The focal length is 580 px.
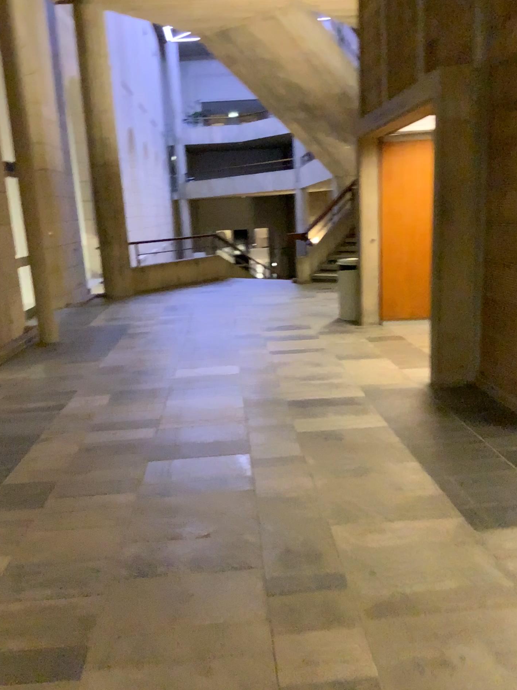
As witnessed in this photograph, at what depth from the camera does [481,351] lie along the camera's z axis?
4.20 meters

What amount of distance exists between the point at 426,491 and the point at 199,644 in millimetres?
1367

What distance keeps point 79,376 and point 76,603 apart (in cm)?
306

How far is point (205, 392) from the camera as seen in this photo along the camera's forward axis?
14.7 ft

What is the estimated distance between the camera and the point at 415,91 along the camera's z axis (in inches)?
166

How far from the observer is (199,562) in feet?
7.66

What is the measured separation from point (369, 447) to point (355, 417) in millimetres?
498

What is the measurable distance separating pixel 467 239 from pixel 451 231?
0.13 meters

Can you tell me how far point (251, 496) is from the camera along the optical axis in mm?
2842

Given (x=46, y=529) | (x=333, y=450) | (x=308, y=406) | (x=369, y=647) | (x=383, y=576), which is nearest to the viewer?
(x=369, y=647)

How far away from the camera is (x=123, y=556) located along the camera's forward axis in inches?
94.3

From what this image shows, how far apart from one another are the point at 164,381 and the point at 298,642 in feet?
10.1

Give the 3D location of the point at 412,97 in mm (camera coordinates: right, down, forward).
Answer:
(1133, -1817, 4241)

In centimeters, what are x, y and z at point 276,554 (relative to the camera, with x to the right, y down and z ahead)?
(7, 84, 237)

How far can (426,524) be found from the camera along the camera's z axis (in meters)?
2.52

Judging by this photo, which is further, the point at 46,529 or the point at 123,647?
the point at 46,529

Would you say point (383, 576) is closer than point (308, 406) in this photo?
Yes

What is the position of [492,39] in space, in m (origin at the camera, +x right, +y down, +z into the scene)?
(1.50, -1.95, 3.70)

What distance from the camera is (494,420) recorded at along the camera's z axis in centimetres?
366

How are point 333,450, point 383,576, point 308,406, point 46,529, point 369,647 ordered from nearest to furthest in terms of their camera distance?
point 369,647, point 383,576, point 46,529, point 333,450, point 308,406

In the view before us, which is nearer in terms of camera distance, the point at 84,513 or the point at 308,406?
the point at 84,513

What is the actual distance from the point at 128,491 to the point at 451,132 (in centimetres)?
323

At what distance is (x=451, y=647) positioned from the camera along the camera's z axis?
5.98 feet
